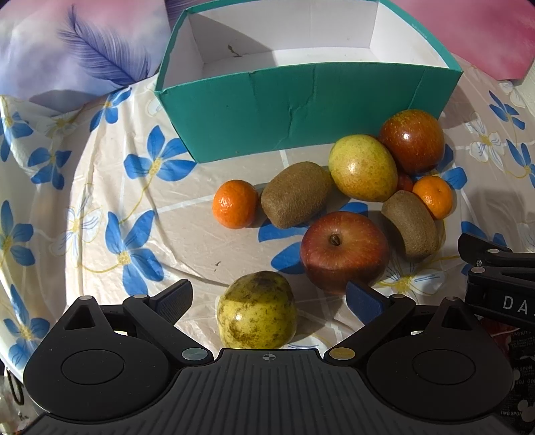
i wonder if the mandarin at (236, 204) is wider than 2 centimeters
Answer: Yes
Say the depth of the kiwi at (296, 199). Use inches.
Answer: It's 7.9 inches away.
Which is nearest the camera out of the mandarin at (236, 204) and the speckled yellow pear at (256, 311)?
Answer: The speckled yellow pear, it seems.
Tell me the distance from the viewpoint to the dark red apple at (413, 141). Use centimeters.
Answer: It's about 18.7 centimeters away.
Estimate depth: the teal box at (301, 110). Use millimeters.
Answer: Maybe 205 millimeters.
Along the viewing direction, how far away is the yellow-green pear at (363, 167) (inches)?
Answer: The camera is 7.5 inches from the yellow-green pear at (363, 167).
